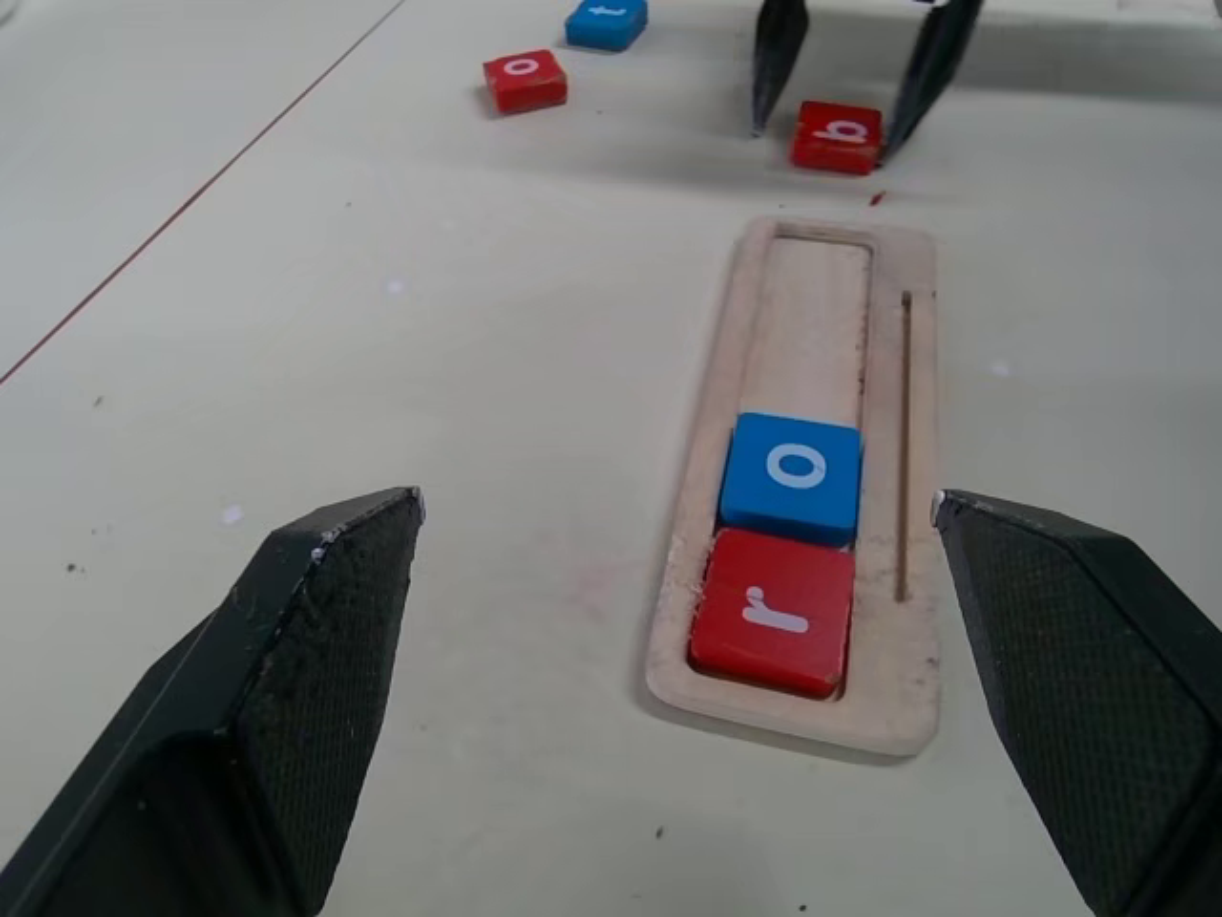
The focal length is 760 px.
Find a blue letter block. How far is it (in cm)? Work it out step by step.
Location: (791, 482)
Endpoints: (727, 468), (857, 490)
Apparent size = sqrt((857 - 727)**2 + (490 - 468)**2) = 132 px
True size ~ 3.1 cm
Depth = focal length * true size / apparent size = 760 * 3.1 / 132 = 17.8 cm
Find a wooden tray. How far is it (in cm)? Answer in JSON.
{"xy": [829, 333], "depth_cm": 22.0}
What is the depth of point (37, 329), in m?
0.24
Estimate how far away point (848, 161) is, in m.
0.27
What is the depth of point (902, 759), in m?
0.15
